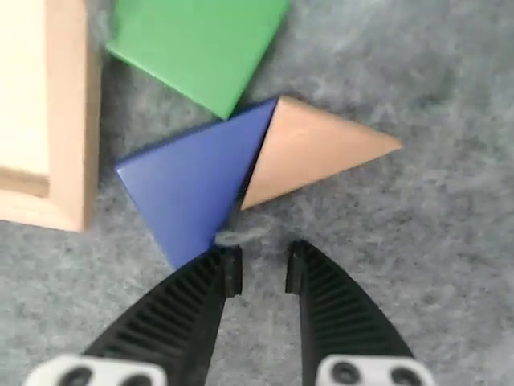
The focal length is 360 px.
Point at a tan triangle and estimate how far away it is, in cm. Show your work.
Position in the image: (313, 149)
Edge pixels: (290, 97), (322, 179)
Size in pixels = sqrt((322 - 290)^2 + (179 - 97)^2) = 88 px
Physical size ≈ 2.6 cm
Distance = focal length * physical size / size in pixels = 360 * 2.6 / 88 = 10.6 cm
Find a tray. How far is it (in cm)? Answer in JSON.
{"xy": [48, 104], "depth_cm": 9.9}
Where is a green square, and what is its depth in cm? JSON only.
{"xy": [201, 44], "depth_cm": 9.5}
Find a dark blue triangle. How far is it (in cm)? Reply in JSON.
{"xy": [201, 181], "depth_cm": 11.2}
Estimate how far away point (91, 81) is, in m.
0.101
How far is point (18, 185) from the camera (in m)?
0.109
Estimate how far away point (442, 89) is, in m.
0.110
